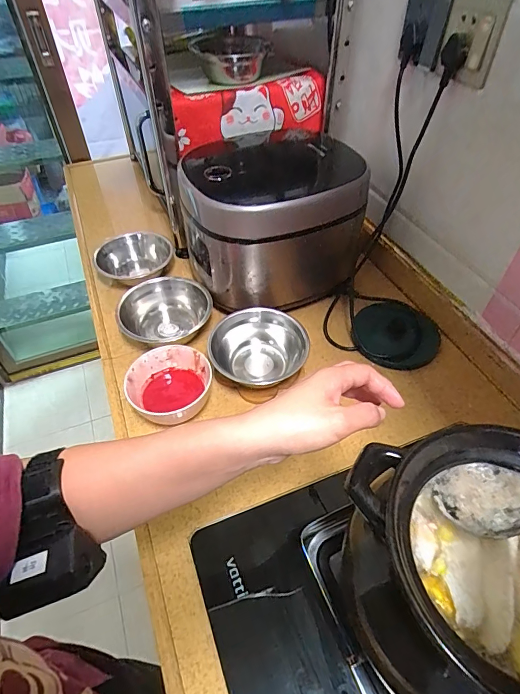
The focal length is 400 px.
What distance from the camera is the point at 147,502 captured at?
28.2cm

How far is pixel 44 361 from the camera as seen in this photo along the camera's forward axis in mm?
1698

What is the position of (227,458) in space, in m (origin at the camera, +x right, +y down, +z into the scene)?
(-0.023, 0.077, 0.279)

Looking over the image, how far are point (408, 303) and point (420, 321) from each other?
53mm

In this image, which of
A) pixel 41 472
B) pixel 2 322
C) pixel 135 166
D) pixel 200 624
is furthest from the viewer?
pixel 2 322

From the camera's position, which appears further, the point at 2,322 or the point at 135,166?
the point at 2,322

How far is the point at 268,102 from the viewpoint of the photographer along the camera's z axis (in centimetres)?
77.2

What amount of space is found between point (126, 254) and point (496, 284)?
0.683 m

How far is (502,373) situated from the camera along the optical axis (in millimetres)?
606

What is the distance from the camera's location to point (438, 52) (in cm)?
55.6

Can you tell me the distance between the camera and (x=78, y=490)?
0.882 ft

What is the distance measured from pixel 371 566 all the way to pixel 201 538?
33.0cm

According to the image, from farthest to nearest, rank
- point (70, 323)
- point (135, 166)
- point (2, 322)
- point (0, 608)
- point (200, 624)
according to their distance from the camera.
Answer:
point (70, 323), point (2, 322), point (135, 166), point (200, 624), point (0, 608)

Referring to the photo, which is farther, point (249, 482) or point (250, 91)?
point (250, 91)

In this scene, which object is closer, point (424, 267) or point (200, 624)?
point (200, 624)

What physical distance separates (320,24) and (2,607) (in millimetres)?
903

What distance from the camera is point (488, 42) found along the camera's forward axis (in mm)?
499

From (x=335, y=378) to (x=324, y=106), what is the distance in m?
0.711

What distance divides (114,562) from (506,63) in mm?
1392

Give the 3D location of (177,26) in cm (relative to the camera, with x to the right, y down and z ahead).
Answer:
(-12.9, -50.5, 63.6)

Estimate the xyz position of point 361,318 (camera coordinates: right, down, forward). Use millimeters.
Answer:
(178, -50, 710)

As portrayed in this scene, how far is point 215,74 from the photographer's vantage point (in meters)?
0.747

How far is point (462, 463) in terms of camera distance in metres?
0.334
